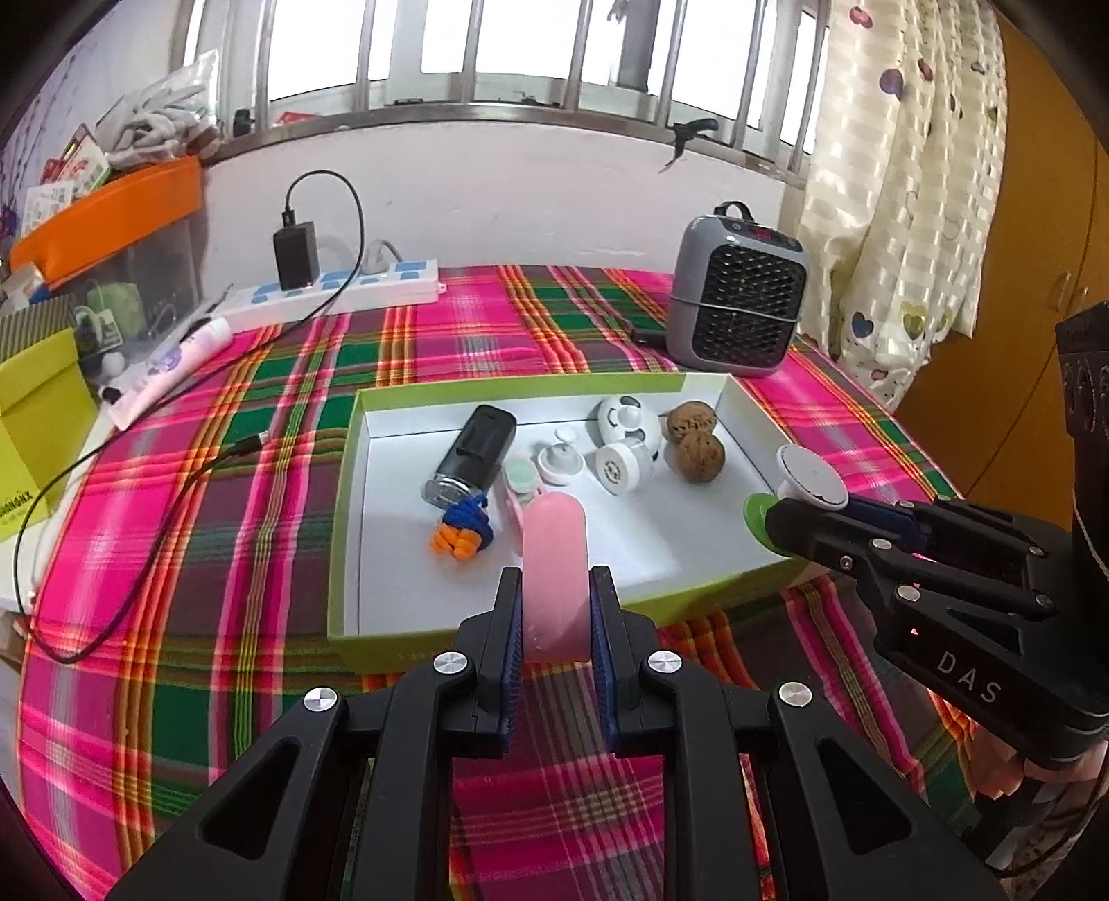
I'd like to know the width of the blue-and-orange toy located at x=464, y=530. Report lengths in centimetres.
2.9
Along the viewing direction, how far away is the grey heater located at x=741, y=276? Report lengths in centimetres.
27.6
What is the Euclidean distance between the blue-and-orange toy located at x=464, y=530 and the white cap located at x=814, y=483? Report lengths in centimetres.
14.3
